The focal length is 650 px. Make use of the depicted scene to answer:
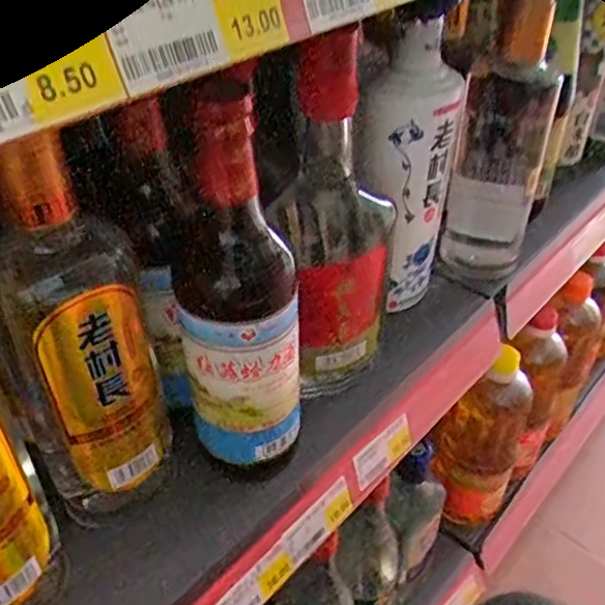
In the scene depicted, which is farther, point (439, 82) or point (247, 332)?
point (439, 82)

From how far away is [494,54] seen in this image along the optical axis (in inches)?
18.18

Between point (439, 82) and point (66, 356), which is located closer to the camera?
point (66, 356)

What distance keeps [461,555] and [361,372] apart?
0.389m

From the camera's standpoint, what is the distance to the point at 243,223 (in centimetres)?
31.7

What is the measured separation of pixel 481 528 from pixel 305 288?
0.491m

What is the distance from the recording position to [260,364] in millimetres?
345

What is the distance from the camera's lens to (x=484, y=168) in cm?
51.1

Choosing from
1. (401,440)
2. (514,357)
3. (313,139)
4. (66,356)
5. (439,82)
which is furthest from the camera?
(514,357)

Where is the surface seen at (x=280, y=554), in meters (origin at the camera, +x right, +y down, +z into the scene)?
(-0.014, 0.154, 0.395)

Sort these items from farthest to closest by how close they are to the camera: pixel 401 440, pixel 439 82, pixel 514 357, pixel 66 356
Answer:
pixel 514 357, pixel 401 440, pixel 439 82, pixel 66 356

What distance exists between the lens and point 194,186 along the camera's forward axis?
0.311 metres

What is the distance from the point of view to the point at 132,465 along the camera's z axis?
362mm

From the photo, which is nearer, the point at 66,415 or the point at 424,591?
the point at 66,415

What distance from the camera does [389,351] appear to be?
1.621 feet

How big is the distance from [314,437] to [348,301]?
0.093m

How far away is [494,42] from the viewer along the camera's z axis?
461 millimetres

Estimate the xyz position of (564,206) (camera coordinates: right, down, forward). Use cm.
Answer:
(28.6, -10.5, 70.5)

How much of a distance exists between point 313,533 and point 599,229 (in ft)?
1.623

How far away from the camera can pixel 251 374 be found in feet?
1.135

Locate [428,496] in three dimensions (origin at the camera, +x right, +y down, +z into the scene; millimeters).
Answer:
(119, 183, 609)

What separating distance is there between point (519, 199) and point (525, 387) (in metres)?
0.241

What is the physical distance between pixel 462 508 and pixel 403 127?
0.499 m
